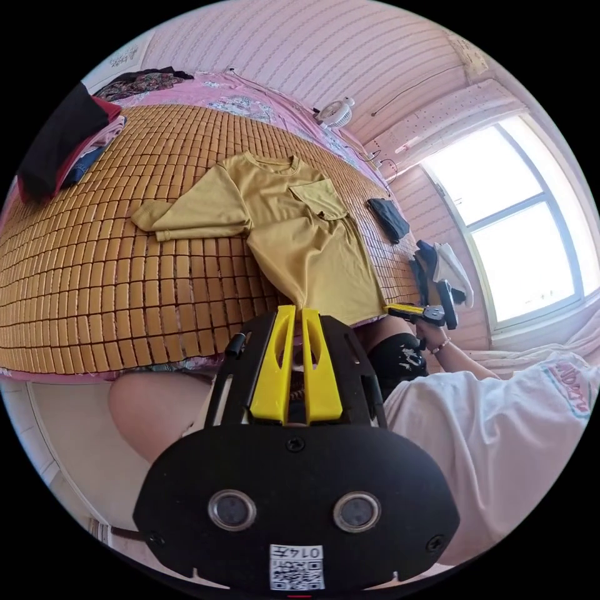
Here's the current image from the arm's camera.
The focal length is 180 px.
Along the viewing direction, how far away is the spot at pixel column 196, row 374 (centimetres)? Roughly 23.0 cm from the viewpoint.
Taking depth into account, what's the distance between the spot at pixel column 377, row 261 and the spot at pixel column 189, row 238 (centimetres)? Somewhere around 56.0 cm.
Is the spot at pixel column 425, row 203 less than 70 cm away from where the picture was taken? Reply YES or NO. NO
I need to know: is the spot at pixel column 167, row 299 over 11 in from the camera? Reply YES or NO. NO
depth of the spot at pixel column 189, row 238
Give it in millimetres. About 235 mm.
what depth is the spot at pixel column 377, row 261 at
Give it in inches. It's roughly 22.5 in from the lens.
